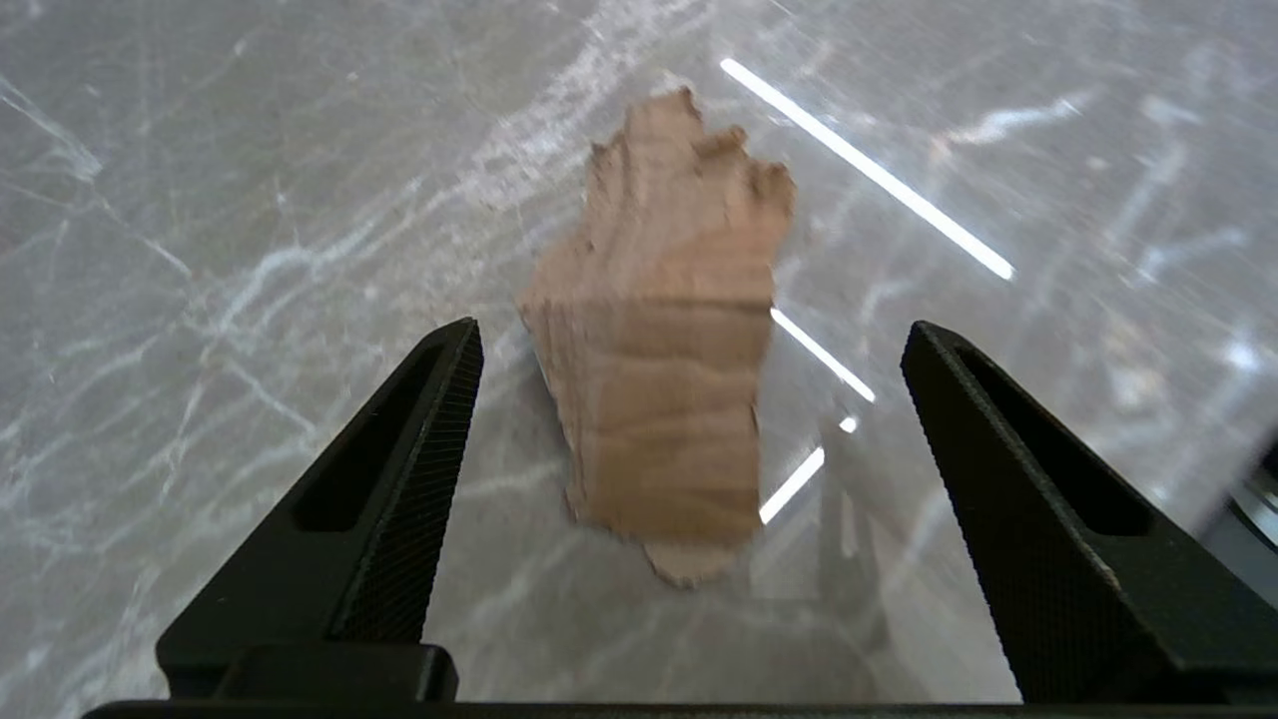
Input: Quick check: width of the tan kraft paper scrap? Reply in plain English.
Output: That'd be about 5.2 centimetres.
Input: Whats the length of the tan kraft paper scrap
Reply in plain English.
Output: It measures roughly 11.4 centimetres.
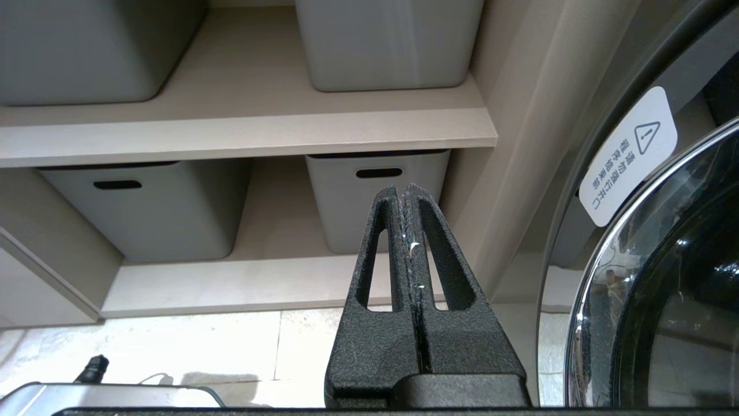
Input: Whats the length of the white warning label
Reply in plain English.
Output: It measures roughly 8.4 centimetres.
